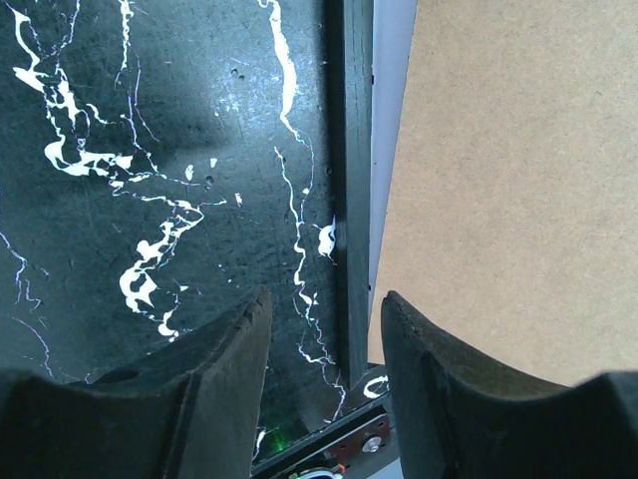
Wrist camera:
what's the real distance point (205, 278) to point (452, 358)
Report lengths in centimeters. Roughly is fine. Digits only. 17
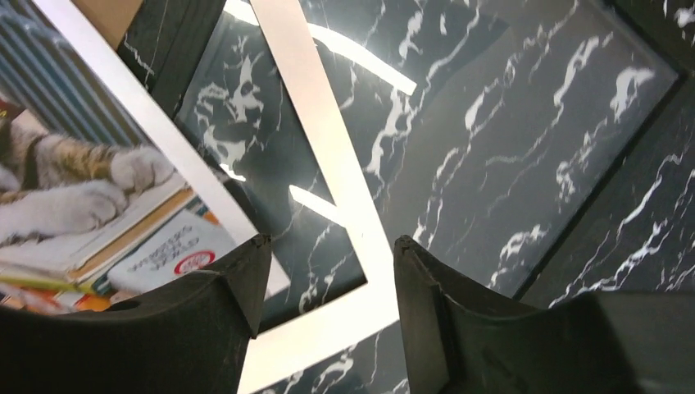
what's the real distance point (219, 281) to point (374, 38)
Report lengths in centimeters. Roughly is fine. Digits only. 19
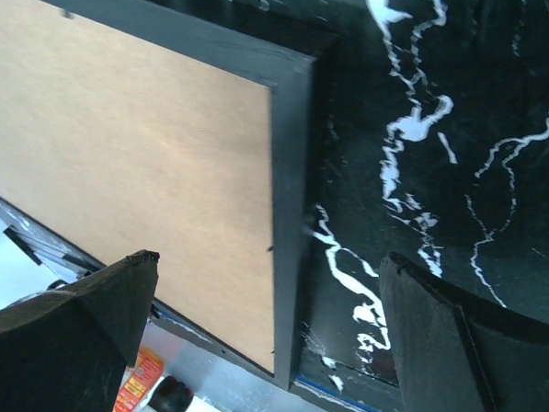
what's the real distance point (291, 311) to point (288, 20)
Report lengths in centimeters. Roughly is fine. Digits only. 17
